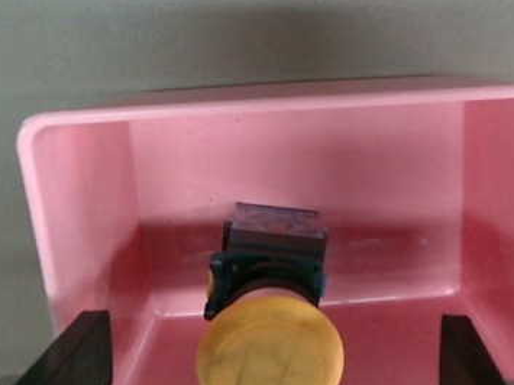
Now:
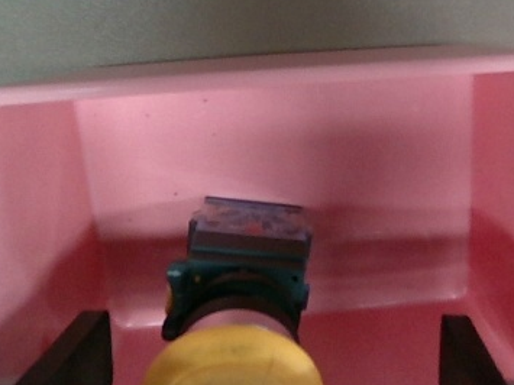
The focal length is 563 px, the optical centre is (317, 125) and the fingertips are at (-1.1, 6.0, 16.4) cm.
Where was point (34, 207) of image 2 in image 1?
[101, 207]
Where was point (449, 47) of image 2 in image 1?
[443, 78]
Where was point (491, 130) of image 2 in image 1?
[478, 148]
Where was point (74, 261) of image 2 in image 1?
[128, 255]
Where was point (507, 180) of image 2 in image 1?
[492, 190]
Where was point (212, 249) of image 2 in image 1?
[245, 244]
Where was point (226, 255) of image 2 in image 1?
[258, 249]
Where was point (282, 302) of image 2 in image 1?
[306, 285]
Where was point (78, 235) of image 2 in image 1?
[131, 233]
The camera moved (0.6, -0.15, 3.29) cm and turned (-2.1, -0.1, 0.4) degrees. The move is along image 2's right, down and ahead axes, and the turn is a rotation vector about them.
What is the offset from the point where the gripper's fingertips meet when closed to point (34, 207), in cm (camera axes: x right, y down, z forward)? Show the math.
Same point in image 1: (101, 207)
Lens distortion: small
Corrected for the turn = (101, 207) rotated by (2.1, 0.1, -0.4) degrees = (104, 187)
Shift in x = 104 - 34 = 70 px
Pixels from centre = 104 - 317 = -213 px
Depth = (focal length * move right - pixels from centre * move ahead) / shift = (563 * 0.6 - (-213) * 3.29) / 70 = (337.8 - (-700.77)) / 70 = 1038.57 / 70 = 14.8 cm
Right of the camera = (x - centre x) * depth / focal length = (34 - 317) * 14.8 / 563 = -7.4 cm
Down from the camera = (y - centre y) * depth / focal length = (207 - 125) * 14.8 / 563 = 2.2 cm
Offset = (right, down, depth) - fingertips = (-7.4, 2.2, 14.8) - (-1.1, 6.0, 16.4) = (-6.3, -3.8, -1.6) cm
Between the fingers? no
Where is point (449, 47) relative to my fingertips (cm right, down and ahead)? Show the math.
Same point in image 1: (443, 78)
Lens distortion: small
Corrected for the turn = (443, 78) rotated by (2.1, 0.1, -0.4) degrees = (444, 56)
Shift in y = 56 - 47 = 9 px, too small to triangulate
Depth by eye: about 17.2 cm
Right of the camera = (x - centre x) * depth / focal length = (449 - 317) * 17.2 / 563 = 4.0 cm
Down from the camera = (y - centre y) * depth / focal length = (47 - 125) * 17.2 / 563 = -2.4 cm
Offset = (right, down, depth) - fingertips = (4.0, -2.4, 17.2) - (-1.1, 6.0, 16.4) = (5.1, -8.4, 0.8) cm
Between the fingers? no
